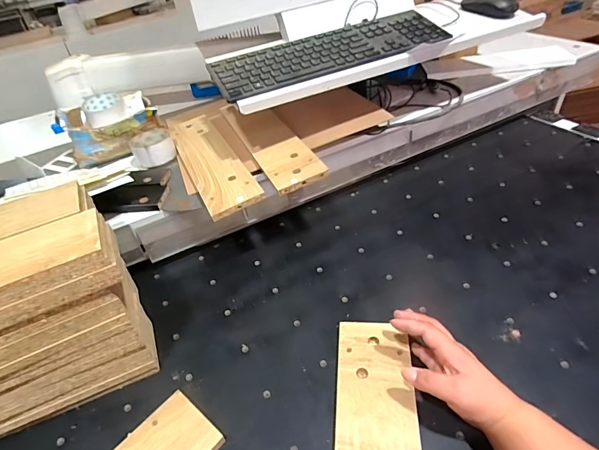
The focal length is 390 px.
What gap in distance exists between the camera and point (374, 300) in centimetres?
58.5

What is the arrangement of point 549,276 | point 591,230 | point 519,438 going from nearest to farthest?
point 519,438
point 549,276
point 591,230

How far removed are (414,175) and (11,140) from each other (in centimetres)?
96.8

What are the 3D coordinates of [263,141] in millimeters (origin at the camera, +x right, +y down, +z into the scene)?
(-66, -154, 714)

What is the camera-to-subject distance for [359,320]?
1.795 feet

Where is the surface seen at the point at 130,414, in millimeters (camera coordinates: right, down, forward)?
(-213, 240, 482)

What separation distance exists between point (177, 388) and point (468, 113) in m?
0.784

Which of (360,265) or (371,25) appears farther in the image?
(371,25)

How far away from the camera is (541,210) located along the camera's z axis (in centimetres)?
70.2

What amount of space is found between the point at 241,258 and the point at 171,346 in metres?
0.193

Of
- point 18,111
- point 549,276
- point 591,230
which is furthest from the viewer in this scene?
point 18,111

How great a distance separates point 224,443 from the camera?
1.443 feet

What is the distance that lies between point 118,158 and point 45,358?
470 mm

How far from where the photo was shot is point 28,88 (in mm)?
1854

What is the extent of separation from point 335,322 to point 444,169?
0.455m

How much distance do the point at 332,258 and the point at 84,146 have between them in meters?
0.520

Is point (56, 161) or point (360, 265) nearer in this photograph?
point (360, 265)

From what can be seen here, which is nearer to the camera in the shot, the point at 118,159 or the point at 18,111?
the point at 118,159

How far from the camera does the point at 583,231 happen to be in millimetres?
646

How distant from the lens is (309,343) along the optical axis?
53.1cm

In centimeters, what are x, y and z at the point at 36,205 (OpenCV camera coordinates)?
(-33.0, -2.5, 47.5)

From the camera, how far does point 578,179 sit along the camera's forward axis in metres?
0.743

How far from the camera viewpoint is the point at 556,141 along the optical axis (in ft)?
2.825
